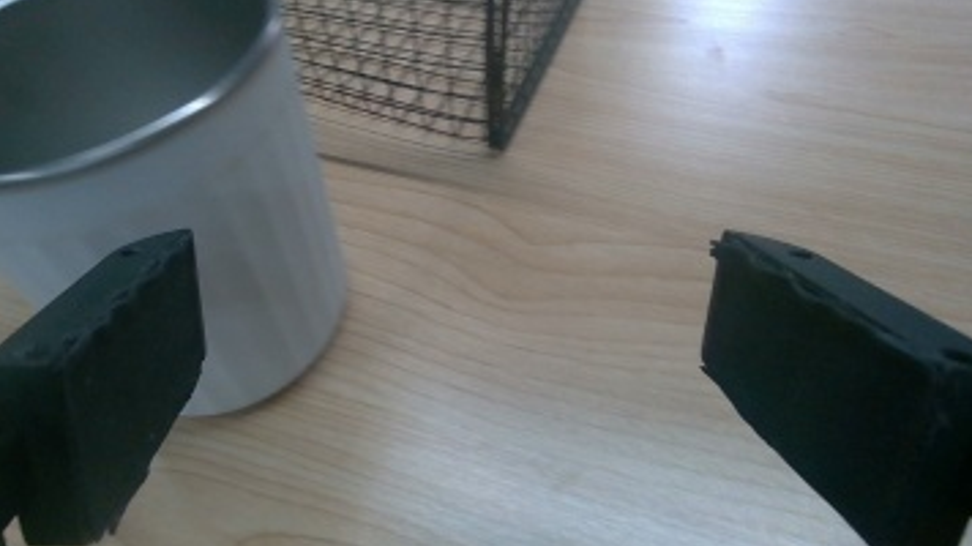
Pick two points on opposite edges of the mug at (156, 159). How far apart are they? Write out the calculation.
Real size ≈ 7.3 cm
Endpoints: (30, 298), (282, 22)
Size in pixels = √((282 − 30)² + (298 − 22)²) = 374 px
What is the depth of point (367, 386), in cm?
17.8
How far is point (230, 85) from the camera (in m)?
0.108
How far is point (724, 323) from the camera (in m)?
0.089
